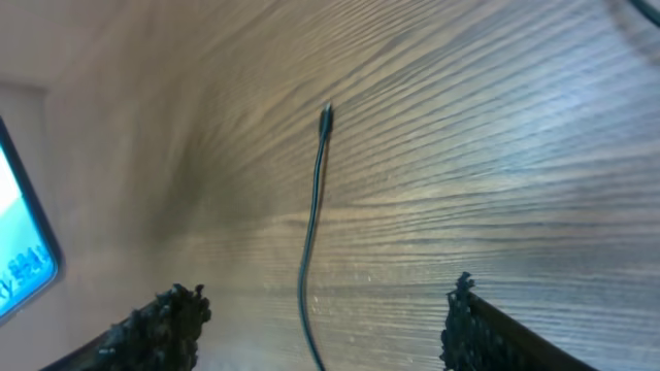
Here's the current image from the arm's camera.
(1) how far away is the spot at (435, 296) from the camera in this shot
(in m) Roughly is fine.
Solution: The range from the camera to the spot at (435, 296) is 0.25 m.
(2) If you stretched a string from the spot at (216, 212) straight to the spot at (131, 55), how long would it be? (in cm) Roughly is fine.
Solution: Straight-line distance, the spot at (216, 212) to the spot at (131, 55): 31 cm.
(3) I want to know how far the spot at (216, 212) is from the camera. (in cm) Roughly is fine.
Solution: Seen from the camera, the spot at (216, 212) lies at a depth of 40 cm.
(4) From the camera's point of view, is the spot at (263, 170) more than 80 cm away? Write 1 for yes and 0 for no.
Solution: 0
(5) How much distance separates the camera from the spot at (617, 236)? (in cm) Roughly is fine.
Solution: From where the picture was taken, the spot at (617, 236) is about 19 cm away.
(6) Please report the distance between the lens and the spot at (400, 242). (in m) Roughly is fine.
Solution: The spot at (400, 242) is at a depth of 0.27 m.
